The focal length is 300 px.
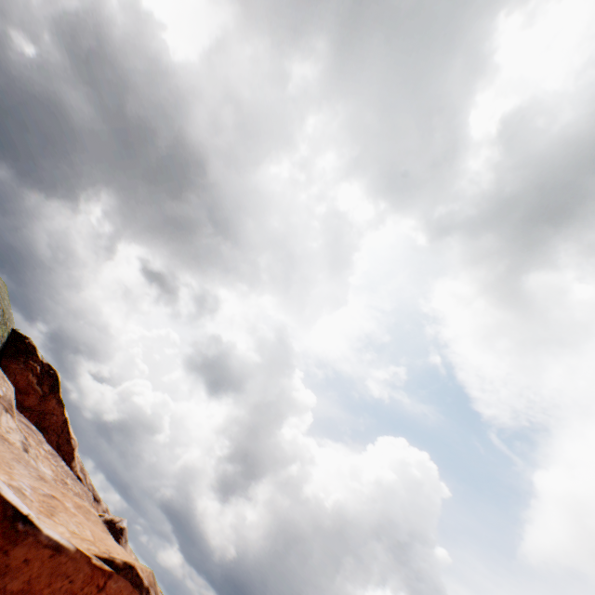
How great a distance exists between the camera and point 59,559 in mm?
9109

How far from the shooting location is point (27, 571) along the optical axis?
845cm

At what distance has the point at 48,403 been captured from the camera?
45469 millimetres

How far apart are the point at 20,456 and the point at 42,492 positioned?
517cm

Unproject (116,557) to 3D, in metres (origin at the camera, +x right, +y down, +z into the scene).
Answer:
(-6.68, 9.60, 10.99)

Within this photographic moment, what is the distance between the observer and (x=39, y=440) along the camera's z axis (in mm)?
32500

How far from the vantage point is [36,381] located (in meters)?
46.2

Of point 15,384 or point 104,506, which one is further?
point 104,506

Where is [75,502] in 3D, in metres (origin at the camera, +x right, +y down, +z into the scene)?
(-10.46, 9.67, 14.03)

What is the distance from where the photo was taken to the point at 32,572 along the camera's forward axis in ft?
28.0

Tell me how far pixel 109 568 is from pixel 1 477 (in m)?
4.94

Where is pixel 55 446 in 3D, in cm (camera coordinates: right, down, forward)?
(-3689, 2273, 4531)

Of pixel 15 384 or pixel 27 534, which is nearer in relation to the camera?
pixel 27 534

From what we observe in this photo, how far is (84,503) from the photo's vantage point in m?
15.0

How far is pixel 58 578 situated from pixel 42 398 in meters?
48.6

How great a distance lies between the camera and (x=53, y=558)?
8.96 m

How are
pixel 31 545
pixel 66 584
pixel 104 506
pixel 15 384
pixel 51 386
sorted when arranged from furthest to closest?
pixel 104 506 → pixel 51 386 → pixel 15 384 → pixel 66 584 → pixel 31 545

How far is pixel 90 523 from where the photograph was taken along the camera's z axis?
13.5 meters

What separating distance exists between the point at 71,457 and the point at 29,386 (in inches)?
512

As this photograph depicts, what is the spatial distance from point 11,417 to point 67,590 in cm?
1352

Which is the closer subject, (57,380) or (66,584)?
(66,584)

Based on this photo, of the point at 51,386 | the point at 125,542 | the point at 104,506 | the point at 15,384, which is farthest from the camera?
the point at 104,506

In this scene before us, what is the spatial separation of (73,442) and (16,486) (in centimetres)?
4812
